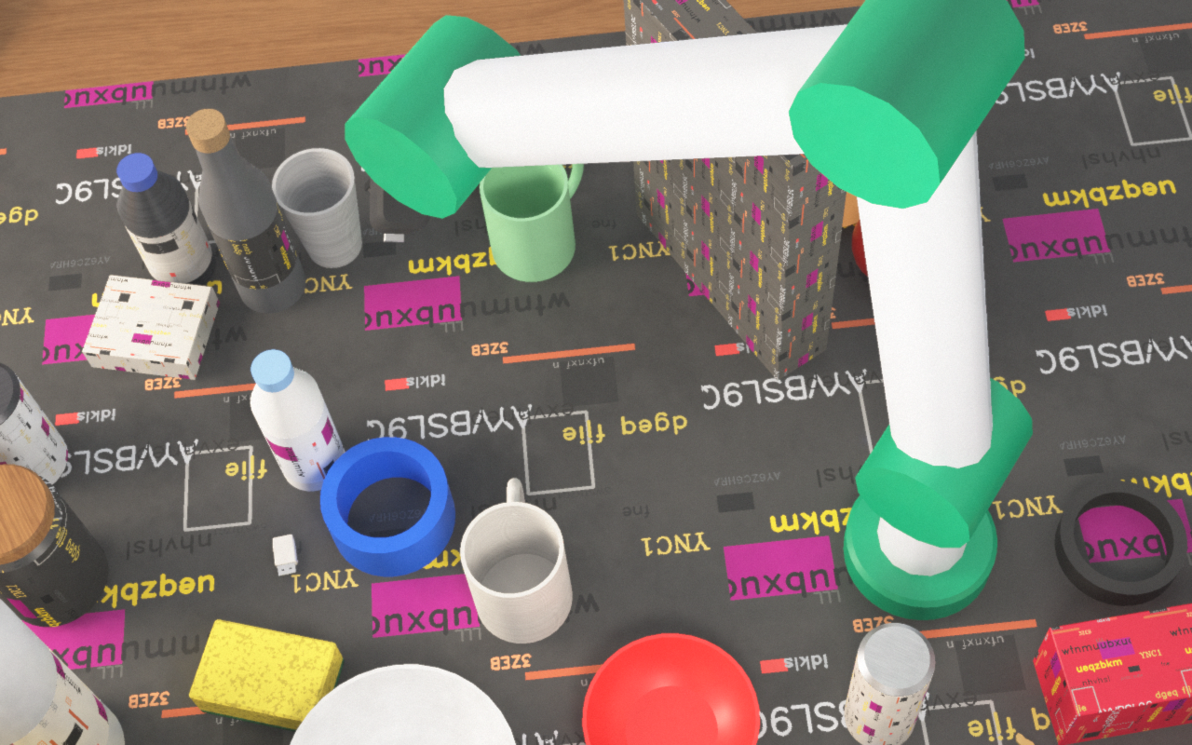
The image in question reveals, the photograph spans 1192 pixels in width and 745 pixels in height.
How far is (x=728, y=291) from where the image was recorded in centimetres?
139.9

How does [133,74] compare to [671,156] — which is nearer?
[671,156]

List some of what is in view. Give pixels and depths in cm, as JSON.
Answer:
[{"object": "sponge", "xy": [264, 675], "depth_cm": 127.1}]

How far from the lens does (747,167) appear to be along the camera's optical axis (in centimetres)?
122.1

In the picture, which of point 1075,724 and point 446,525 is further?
point 446,525

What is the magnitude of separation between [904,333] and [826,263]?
0.286 m

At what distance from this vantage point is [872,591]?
1.291 metres

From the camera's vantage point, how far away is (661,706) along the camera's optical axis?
1.276 m

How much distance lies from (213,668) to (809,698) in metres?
0.455

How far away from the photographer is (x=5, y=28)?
2.499m

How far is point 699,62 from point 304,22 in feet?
5.427

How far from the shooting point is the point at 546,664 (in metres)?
1.302

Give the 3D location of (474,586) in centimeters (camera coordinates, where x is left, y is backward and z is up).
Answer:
(9.0, -123.9, -15.8)

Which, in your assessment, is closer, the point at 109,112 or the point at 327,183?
the point at 327,183

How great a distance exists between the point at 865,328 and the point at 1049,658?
1.099 feet

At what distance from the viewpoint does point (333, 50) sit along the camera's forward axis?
8.013ft

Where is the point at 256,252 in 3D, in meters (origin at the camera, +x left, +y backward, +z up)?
(0.283, -1.394, 0.100)

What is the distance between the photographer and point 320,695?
4.145 feet
